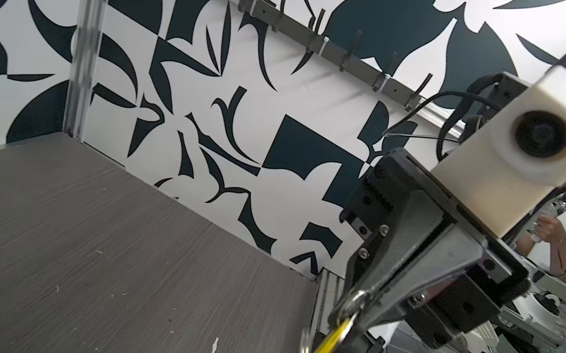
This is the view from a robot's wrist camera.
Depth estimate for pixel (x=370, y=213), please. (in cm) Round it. 20
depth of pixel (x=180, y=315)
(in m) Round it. 0.53
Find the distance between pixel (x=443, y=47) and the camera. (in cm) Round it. 62
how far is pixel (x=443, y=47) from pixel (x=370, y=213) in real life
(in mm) 552
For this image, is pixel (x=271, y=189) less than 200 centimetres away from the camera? yes
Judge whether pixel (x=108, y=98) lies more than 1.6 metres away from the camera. no
